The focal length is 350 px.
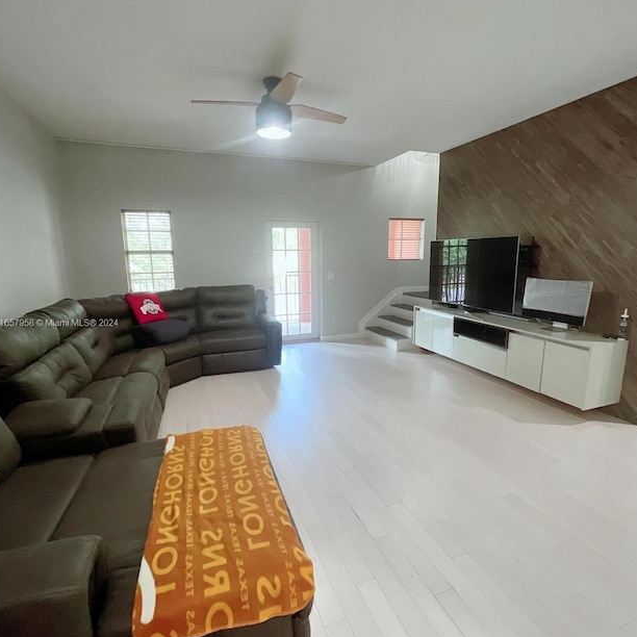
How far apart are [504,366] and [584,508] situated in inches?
73.7

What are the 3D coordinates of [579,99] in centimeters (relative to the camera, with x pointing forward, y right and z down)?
(324, 236, -198)

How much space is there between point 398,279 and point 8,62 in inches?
213

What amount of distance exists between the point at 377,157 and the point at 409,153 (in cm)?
113

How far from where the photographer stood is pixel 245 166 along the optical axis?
5.18 metres

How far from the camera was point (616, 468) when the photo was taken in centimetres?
240

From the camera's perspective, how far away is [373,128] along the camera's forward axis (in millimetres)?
4023

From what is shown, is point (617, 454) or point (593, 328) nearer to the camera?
point (617, 454)

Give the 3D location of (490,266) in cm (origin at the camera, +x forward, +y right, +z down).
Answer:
(405, 197, -59)

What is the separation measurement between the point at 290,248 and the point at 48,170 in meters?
3.12

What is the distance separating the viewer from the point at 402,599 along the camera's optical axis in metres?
1.51

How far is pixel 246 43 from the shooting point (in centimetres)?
242

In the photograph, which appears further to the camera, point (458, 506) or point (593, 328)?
point (593, 328)

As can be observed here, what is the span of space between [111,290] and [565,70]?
535cm

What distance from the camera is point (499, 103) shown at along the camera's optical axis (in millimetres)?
3358

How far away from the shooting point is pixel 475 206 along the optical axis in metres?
4.48

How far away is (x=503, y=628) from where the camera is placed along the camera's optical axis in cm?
138

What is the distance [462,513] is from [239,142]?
4.58 m

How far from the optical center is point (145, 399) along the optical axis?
95.9 inches

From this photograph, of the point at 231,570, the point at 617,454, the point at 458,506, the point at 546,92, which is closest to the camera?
the point at 231,570

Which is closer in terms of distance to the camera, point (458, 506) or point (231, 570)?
point (231, 570)

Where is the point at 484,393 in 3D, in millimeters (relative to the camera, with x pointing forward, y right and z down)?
(3706, 1744, 794)

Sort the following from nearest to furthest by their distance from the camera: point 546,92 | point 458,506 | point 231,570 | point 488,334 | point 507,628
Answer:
point 231,570 → point 507,628 → point 458,506 → point 546,92 → point 488,334
